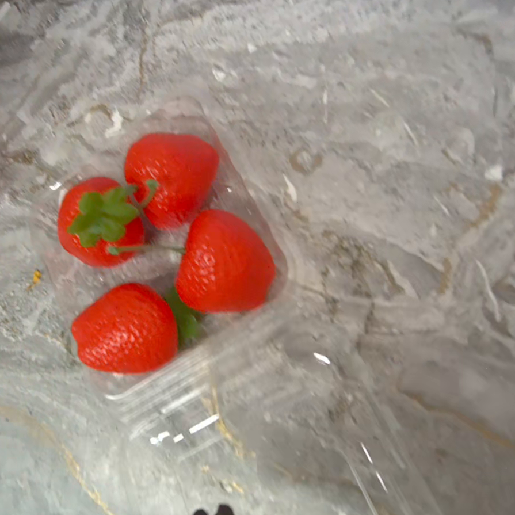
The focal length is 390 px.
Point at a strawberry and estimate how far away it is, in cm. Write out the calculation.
Location: (124, 330)
Opposite edges: (76, 344), (174, 317)
Apparent size = √((174 - 76)² + (344 - 317)²) = 102 px
Physical size ≈ 4.3 cm
Depth = focal length · physical size / apparent size = 390 · 4.3 / 102 = 16.4 cm
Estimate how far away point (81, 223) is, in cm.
16.1
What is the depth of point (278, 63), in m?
0.190
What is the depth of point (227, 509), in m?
0.110
